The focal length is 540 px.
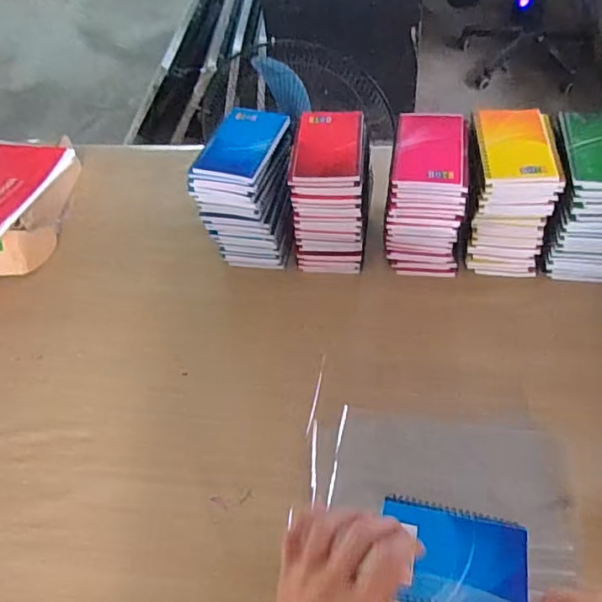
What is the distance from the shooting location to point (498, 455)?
23.42 inches

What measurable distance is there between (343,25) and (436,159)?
5.650 feet

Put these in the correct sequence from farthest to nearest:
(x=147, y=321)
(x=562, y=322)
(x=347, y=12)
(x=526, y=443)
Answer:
(x=347, y=12) → (x=147, y=321) → (x=562, y=322) → (x=526, y=443)

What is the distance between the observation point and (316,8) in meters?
2.082

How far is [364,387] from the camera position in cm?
66.4

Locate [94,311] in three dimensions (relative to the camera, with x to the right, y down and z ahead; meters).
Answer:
(-0.294, 0.016, 0.791)

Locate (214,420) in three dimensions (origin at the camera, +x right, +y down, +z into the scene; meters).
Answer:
(-0.105, 0.145, 0.664)

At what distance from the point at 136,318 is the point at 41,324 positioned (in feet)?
0.458

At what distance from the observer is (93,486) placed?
24.74 inches

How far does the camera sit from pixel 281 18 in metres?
2.113

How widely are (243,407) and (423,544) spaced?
27.1cm

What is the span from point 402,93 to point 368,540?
2.237 metres

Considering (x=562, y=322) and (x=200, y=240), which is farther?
(x=200, y=240)

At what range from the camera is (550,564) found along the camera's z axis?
1.716ft

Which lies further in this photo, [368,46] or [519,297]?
[368,46]

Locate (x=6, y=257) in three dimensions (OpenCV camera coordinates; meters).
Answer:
(-0.443, -0.066, 0.839)

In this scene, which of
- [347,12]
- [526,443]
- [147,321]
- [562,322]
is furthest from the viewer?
[347,12]

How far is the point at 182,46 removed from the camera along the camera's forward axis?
8.097ft

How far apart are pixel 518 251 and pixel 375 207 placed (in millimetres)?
211

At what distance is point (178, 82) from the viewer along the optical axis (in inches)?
97.58

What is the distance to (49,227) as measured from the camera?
875 mm

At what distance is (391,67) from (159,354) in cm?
190.3
